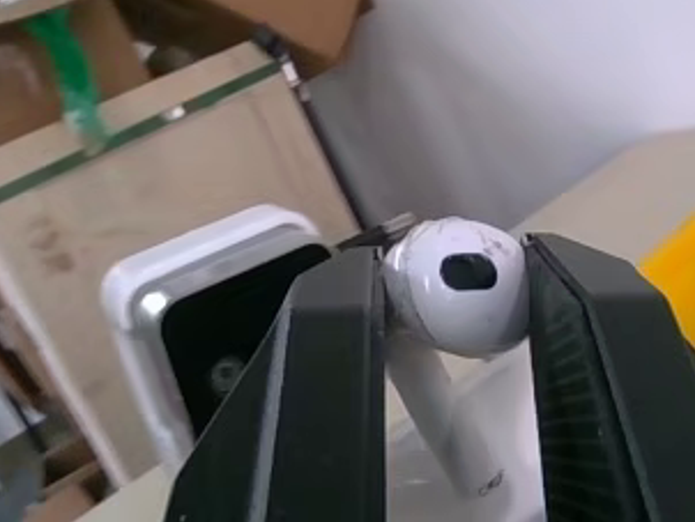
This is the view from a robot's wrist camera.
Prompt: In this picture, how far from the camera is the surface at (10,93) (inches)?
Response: Approximately 42.2 in.

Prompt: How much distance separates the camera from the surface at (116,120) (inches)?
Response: About 43.0 in from the camera.

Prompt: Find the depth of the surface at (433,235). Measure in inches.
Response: Maybe 4.0 in.

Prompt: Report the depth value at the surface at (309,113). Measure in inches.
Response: That's 47.7 in.

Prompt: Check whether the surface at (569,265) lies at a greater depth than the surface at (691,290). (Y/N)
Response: N.

